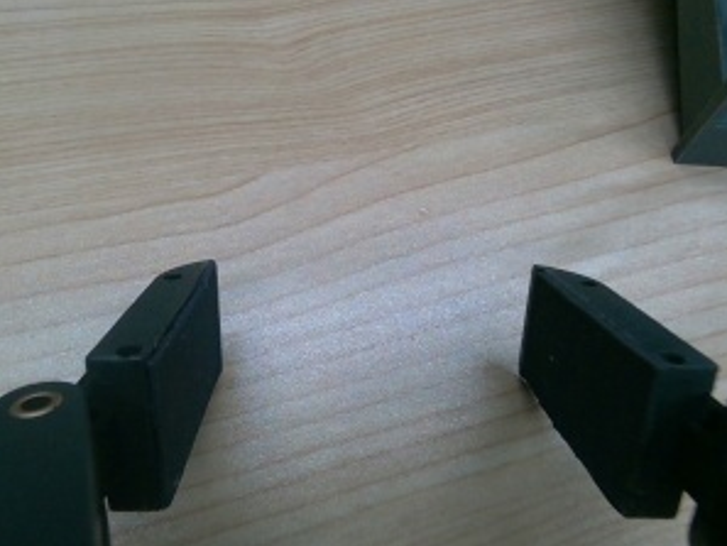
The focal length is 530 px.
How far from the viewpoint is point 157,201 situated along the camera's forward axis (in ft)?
0.417

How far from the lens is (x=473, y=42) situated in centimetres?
16.6

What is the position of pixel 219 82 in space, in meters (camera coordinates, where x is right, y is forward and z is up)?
(-0.041, 0.148, 0.054)

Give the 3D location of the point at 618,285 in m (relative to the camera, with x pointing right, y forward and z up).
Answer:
(0.059, 0.129, -0.003)

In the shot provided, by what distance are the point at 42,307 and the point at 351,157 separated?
0.082m

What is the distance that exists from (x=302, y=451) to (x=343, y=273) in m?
0.041

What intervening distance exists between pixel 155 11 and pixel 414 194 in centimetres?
10.2

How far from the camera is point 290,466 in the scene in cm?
10.2

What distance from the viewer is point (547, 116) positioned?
15.3 cm

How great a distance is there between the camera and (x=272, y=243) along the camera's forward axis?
0.125 metres

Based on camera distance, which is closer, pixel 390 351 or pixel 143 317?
pixel 143 317

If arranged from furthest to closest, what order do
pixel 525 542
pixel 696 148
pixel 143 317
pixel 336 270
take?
1. pixel 696 148
2. pixel 336 270
3. pixel 525 542
4. pixel 143 317

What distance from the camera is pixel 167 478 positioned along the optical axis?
2.63 inches

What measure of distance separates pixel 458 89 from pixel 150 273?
100 millimetres

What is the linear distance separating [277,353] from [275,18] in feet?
0.359

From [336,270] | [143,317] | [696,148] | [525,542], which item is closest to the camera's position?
[143,317]

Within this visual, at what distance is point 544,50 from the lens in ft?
0.548

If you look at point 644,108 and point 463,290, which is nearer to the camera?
point 463,290

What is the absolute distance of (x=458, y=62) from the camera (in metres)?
0.161

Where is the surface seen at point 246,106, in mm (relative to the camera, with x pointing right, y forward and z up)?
(-33, 145, 46)

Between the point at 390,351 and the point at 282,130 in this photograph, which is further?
the point at 282,130

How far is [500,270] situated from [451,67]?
69 millimetres

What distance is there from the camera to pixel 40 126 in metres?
0.134
